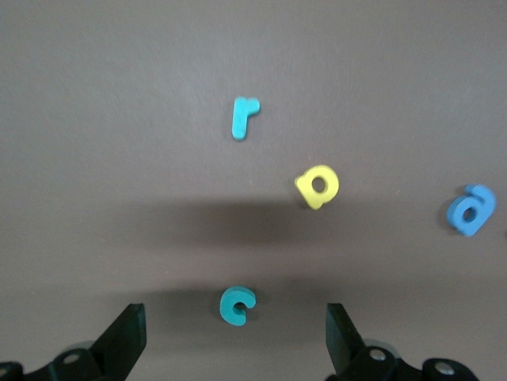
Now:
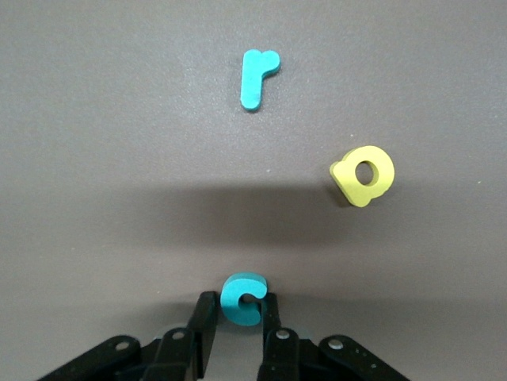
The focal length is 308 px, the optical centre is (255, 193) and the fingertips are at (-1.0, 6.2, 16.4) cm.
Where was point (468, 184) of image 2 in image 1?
[390, 193]
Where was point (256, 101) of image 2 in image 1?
[242, 133]
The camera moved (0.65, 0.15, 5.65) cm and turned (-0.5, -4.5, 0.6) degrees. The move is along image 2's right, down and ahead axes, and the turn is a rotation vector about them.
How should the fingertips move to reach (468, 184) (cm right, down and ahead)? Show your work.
Match in image 1: (390, 193)
Lens distortion: small
Corrected for the turn = (390, 193) rotated by (0.5, 4.5, -0.6) degrees = (420, 189)
Shift in x = 420 - 468 = -48 px
Pixels from centre = 420 - 255 = 165 px
Depth = (focal length * move right - pixels from centre * move ahead) / shift = (308 * 0.65 - 165 * 5.65) / (-48) = (200.2 - 932.25) / (-48) = -732.05 / (-48) = 15.3 cm
Right of the camera = (x - centre x) * depth / focal length = (468 - 255) * 15.3 / 308 = 10.6 cm
Down from the camera = (y - centre y) * depth / focal length = (184 - 193) * 15.3 / 308 = -0.4 cm
Offset = (right, down, depth) - fingertips = (10.6, -0.4, 15.3) - (-1.0, 6.2, 16.4) = (11.6, -6.6, -1.1) cm
Is that point where the fingertips would close? no
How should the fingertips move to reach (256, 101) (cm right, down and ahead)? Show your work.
Match in image 1: (242, 133)
Lens distortion: small
Corrected for the turn = (242, 133) rotated by (0.5, 4.5, -0.6) degrees = (266, 130)
Shift in y = 130 - 101 = 29 px
Pixels from centre = 130 - 193 = -63 px
Depth = (focal length * move down - pixels from centre * move ahead) / shift = (308 * 0.15 - (-63) * 5.65) / 29 = (46.2 - (-355.95)) / 29 = 402.15 / 29 = 13.9 cm
Right of the camera = (x - centre x) * depth / focal length = (256 - 255) * 13.9 / 308 = 0.0 cm
Down from the camera = (y - centre y) * depth / focal length = (101 - 193) * 13.9 / 308 = -4.2 cm
Offset = (right, down, depth) - fingertips = (0.0, -4.2, 13.9) - (-1.0, 6.2, 16.4) = (1.0, -10.4, -2.5) cm
Is that point where the fingertips would close? no
